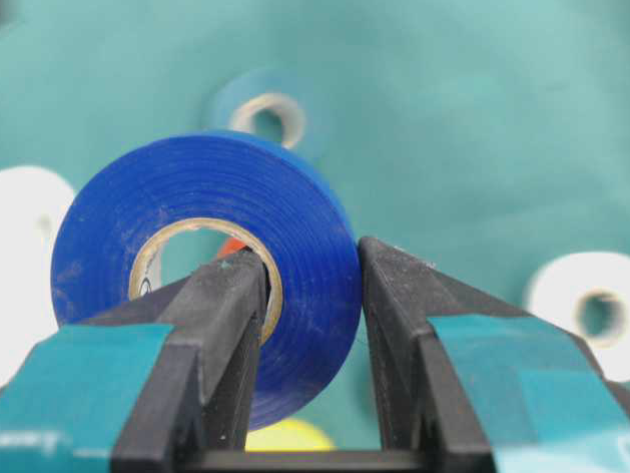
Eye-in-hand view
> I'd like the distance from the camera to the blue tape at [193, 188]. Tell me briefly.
14cm, roughly.
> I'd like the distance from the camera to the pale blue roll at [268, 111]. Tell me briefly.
41cm, roughly.
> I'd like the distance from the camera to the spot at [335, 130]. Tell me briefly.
41cm, roughly.
